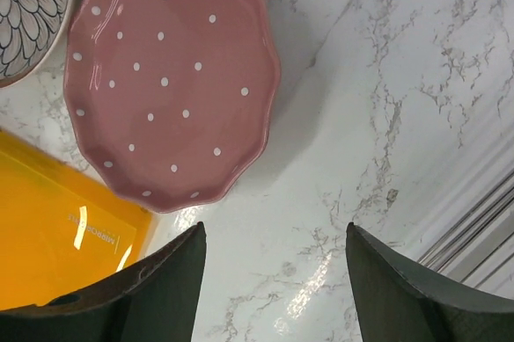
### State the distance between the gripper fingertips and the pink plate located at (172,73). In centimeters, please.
18.3 cm

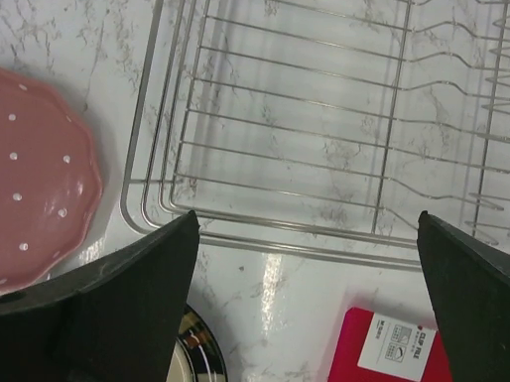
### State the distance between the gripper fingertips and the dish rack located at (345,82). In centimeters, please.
28.2 cm

